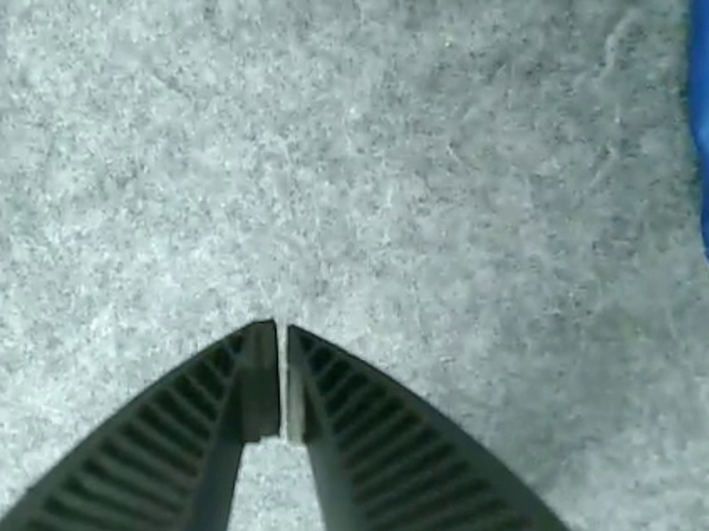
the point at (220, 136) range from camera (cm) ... 21.0
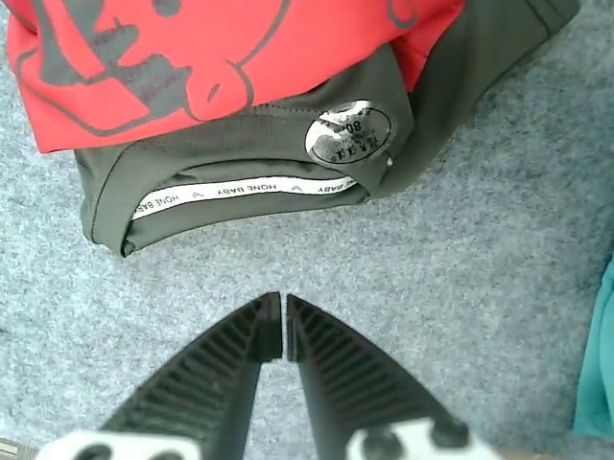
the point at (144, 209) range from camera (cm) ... 19.8
